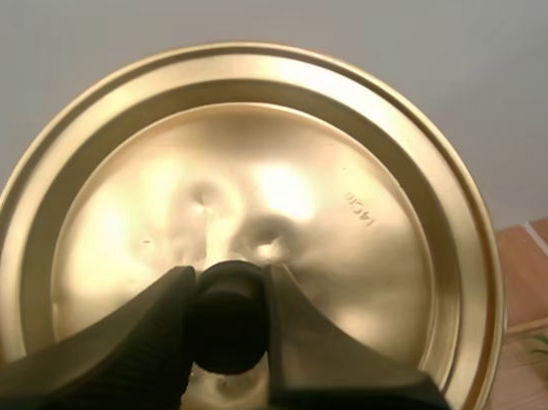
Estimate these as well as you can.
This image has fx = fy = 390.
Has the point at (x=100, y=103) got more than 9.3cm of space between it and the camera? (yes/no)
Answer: yes
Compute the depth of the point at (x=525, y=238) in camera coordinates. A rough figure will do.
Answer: about 62cm
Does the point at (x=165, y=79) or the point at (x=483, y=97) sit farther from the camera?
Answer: the point at (x=483, y=97)
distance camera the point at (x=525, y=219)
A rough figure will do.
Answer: about 62cm
